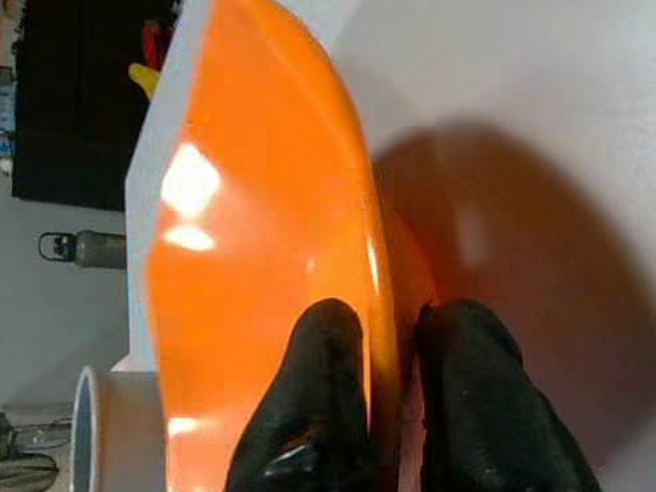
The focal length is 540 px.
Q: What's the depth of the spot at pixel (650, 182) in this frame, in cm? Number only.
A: 10.2
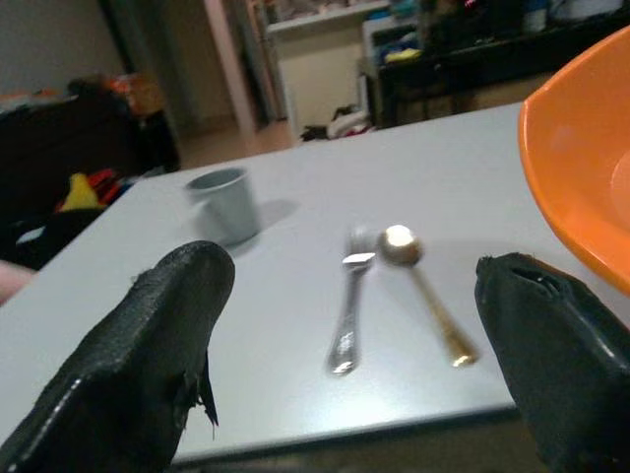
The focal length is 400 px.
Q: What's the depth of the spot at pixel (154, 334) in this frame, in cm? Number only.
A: 6.4
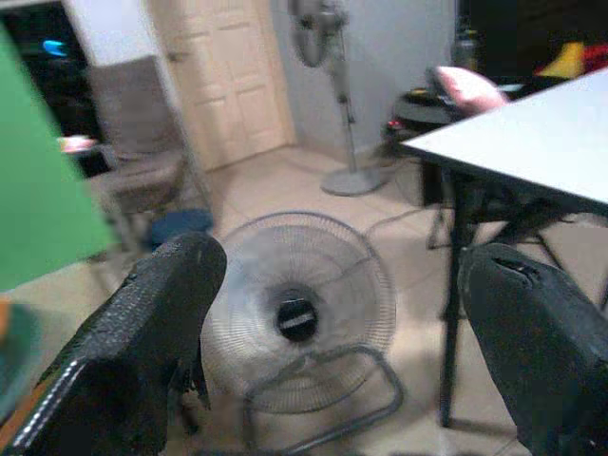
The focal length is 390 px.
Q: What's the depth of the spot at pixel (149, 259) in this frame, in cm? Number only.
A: 7.9
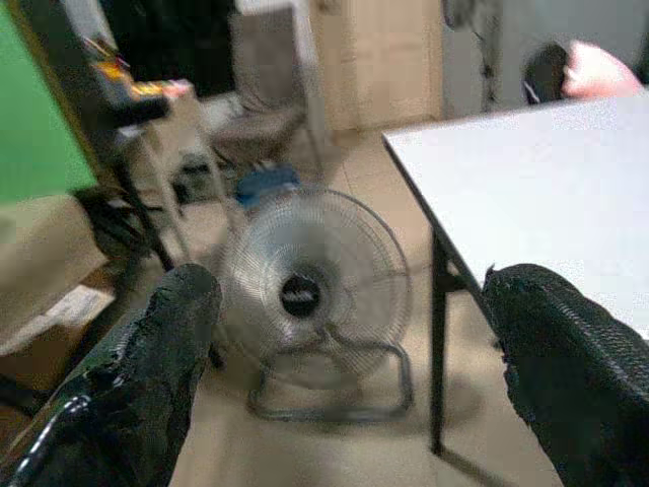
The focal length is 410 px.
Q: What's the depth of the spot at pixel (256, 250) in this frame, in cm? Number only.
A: 88.3
